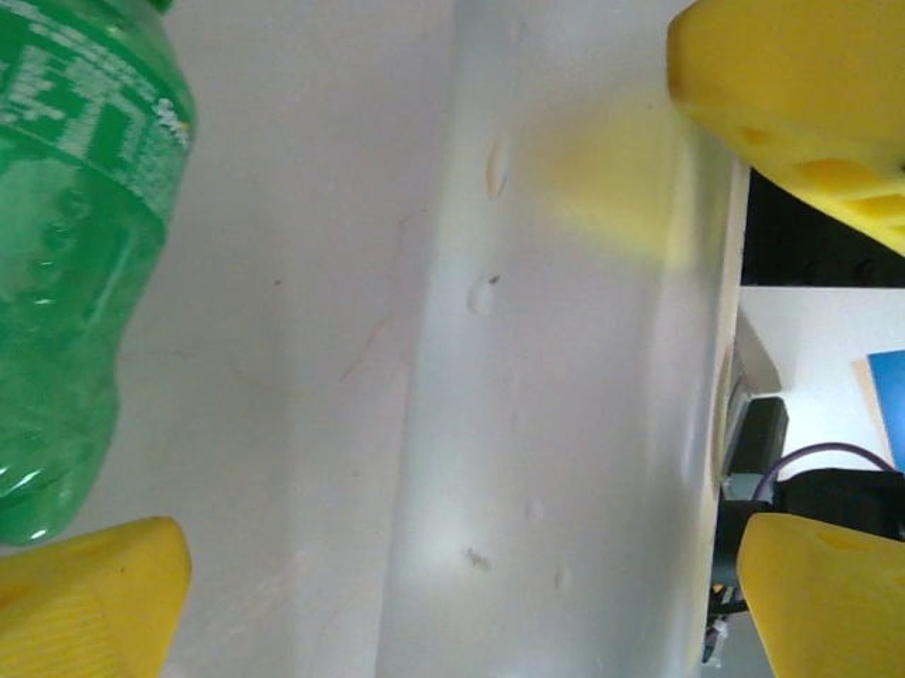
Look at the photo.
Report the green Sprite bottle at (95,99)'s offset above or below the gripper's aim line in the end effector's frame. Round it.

up: 0.07 metres

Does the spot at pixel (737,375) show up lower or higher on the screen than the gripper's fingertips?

higher

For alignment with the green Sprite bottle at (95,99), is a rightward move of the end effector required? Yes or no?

no

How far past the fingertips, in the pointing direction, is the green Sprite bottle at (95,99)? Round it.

0.05 metres

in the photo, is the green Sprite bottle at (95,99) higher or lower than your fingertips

higher

